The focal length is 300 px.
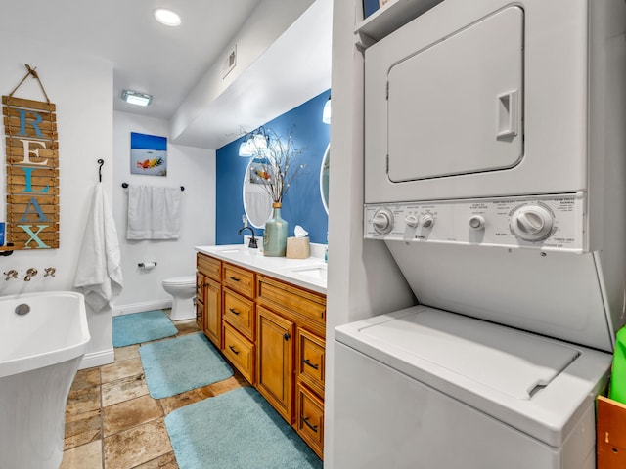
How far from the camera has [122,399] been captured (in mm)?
2055

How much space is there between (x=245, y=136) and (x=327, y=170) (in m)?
1.38

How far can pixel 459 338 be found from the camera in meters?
0.89

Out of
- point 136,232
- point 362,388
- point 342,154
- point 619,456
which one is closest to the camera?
point 619,456

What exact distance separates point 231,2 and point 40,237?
223cm

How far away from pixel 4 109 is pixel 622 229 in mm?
3499

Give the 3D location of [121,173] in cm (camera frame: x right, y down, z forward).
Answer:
(-238, -76, 377)

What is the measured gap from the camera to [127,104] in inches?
137

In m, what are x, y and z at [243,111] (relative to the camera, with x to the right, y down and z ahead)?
(-0.67, -1.18, 2.90)

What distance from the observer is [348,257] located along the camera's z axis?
1061mm

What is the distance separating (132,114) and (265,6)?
2770 mm

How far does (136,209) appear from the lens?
12.6 feet

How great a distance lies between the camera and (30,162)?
7.59ft

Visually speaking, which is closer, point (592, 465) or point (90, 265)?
point (592, 465)

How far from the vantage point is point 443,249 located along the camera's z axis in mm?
940

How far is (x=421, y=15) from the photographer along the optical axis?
898mm

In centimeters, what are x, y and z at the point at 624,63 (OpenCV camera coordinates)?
(75, -41, 73)

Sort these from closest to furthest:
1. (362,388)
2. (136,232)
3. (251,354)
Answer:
(362,388) < (251,354) < (136,232)

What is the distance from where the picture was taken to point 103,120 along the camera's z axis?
2555 mm

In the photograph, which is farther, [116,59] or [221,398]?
[116,59]

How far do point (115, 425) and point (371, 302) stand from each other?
5.82ft

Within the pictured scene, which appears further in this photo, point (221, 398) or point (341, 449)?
point (221, 398)

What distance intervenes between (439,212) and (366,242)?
0.32 m
